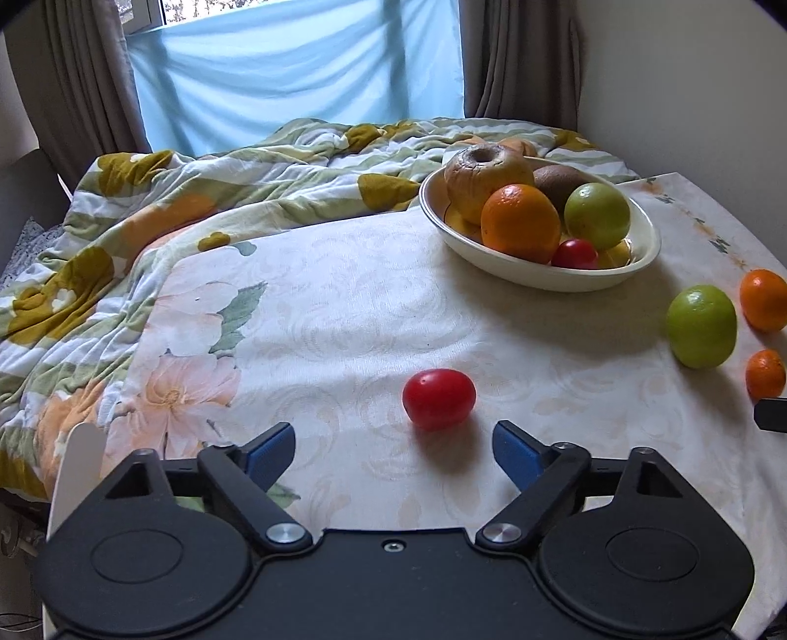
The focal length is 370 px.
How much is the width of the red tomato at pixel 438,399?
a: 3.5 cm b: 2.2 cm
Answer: a
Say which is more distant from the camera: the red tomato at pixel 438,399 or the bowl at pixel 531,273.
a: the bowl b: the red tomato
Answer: a
